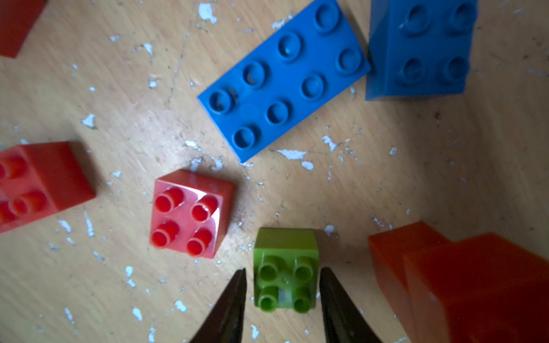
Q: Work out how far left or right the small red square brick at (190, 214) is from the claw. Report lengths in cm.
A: 3.8 cm to the left, more or less.
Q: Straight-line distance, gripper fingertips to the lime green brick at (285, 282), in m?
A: Around 0.006 m, I'd say.
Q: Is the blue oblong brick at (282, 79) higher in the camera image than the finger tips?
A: Yes.
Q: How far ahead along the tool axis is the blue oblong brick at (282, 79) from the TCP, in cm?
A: Approximately 1.9 cm.
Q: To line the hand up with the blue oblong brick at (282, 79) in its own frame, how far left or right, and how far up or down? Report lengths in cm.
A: Shift 0.1 cm to the right and 8.4 cm up.
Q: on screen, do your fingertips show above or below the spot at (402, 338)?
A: The fingertips appear above the spot at (402, 338) in the shot.
